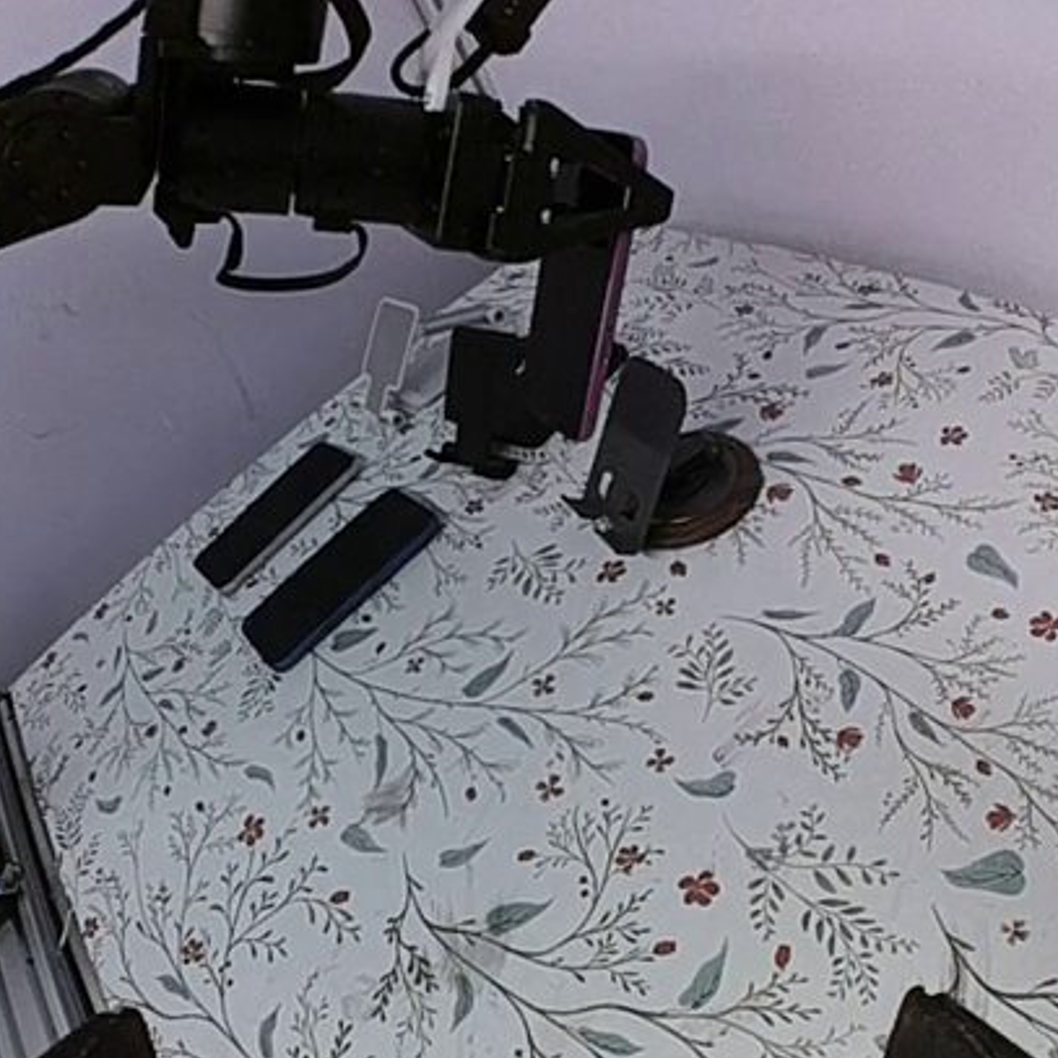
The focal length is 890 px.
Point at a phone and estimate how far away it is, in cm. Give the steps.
Position in the image: (396, 526)
Endpoints: (259, 650), (423, 502)
Size in pixels = sqrt((423 - 259)^2 + (650 - 502)^2) = 221 px
Physical size: about 14.7 cm
Depth = focal length * physical size / size in pixels = 890 * 14.7 / 221 = 59.2 cm
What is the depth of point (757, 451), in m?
0.508
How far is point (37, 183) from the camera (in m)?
0.281
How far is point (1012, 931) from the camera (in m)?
0.285
